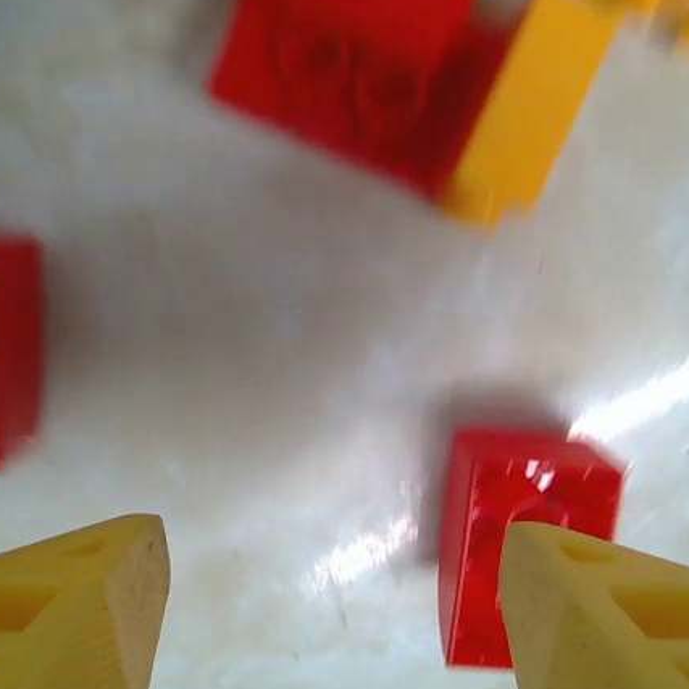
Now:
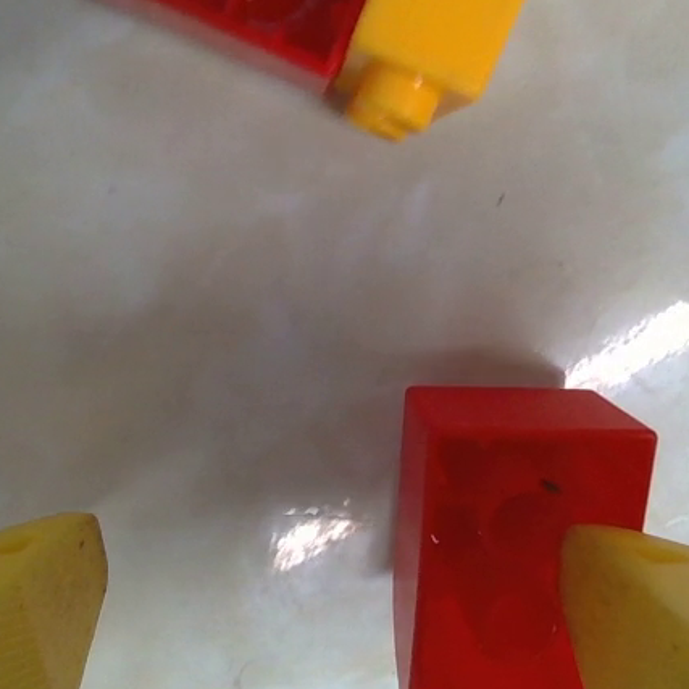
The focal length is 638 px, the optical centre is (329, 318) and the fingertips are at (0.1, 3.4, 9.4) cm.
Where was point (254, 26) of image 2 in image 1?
[382, 160]
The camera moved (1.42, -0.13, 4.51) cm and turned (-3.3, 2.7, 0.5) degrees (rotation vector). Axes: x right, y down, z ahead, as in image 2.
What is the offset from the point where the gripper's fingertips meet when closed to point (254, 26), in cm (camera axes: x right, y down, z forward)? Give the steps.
In image 1: (382, 160)
Lens distortion: small
Corrected for the turn = (382, 160) rotated by (3.3, -2.7, -0.5) degrees = (351, 121)
Disparity in x = 351 - 254 = 97 px
Pixels from centre = 351 - 329 = 22 px
Depth = (focal length * move right - pixels from centre * move ahead) / disparity = (638 * 1.42 - 22 * 4.51) / 97 = (905.96 - 99.22) / 97 = 806.74 / 97 = 8.3 cm
Right of the camera = (x - centre x) * depth / focal length = (254 - 329) * 8.3 / 638 = -1.0 cm
Down from the camera = (y - centre y) * depth / focal length = (26 - 318) * 8.3 / 638 = -3.8 cm
From the fingertips = (right, down, depth) - fingertips = (-1.0, -3.8, 8.3) - (0.1, 3.4, 9.4) = (-1.1, -7.2, -1.1) cm
Between the fingers? no
